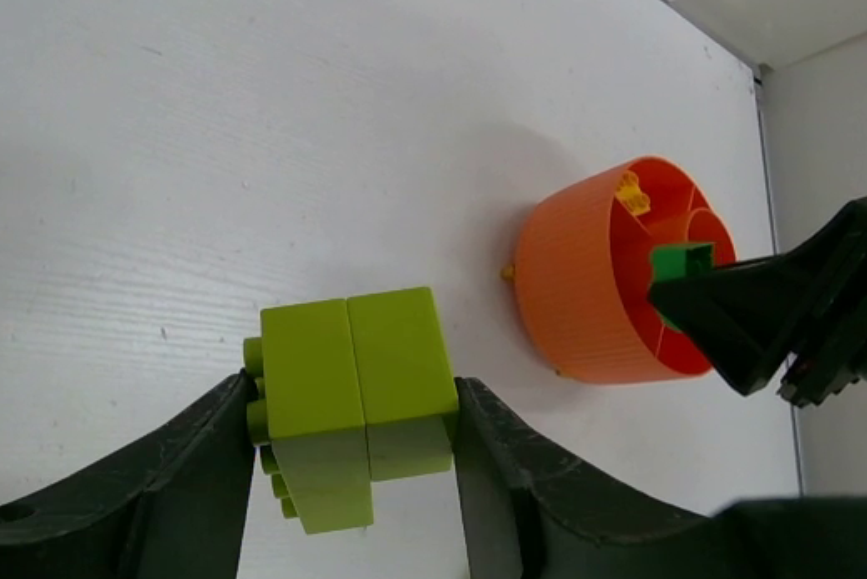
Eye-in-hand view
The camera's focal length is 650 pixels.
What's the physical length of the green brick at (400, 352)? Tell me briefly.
Probably 4.2 cm.

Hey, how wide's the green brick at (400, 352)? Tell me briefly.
Best guess: 1.9 cm.

